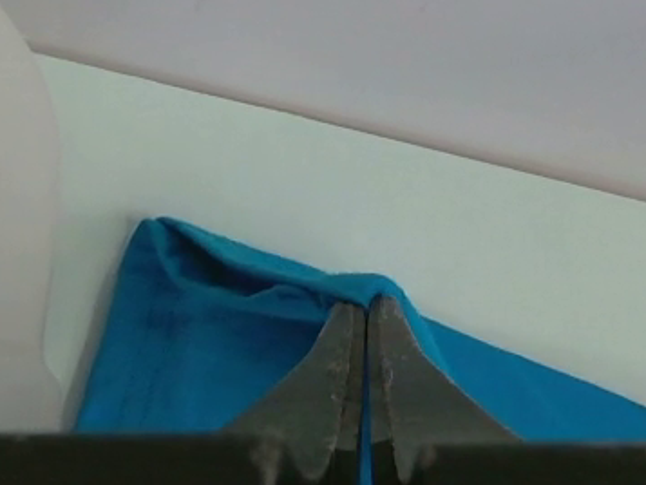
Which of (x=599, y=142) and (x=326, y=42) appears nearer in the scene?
(x=326, y=42)

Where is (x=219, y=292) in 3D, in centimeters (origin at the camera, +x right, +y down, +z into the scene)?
(-3.0, 1.4, 20.9)

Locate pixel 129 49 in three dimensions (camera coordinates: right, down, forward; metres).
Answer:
(-0.060, -0.060, 0.221)

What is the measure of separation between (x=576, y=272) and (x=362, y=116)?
0.151 m

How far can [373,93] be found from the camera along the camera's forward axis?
10.27 inches

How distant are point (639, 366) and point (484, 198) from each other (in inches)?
5.11

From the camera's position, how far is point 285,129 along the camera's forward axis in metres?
0.263

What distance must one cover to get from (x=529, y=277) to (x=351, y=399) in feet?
0.832

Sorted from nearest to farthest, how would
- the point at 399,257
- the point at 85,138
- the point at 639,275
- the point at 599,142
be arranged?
the point at 85,138 < the point at 399,257 < the point at 599,142 < the point at 639,275

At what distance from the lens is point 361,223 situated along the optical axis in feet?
0.896

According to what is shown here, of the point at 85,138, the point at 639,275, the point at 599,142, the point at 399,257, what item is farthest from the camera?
the point at 639,275

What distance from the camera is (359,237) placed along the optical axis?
0.886 feet

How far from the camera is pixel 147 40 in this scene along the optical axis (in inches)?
8.52

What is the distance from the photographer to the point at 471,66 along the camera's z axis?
0.815ft

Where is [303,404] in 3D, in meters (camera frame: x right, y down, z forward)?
(-0.002, 0.020, 0.090)

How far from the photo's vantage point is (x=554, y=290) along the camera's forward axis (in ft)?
1.102

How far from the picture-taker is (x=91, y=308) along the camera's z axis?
7.84 inches

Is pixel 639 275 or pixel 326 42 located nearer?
pixel 326 42

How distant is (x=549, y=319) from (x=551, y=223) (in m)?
0.053

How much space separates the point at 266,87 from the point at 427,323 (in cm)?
10.9

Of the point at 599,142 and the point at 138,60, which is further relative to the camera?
the point at 599,142

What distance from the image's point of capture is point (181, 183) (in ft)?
0.756

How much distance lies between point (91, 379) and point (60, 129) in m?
0.074
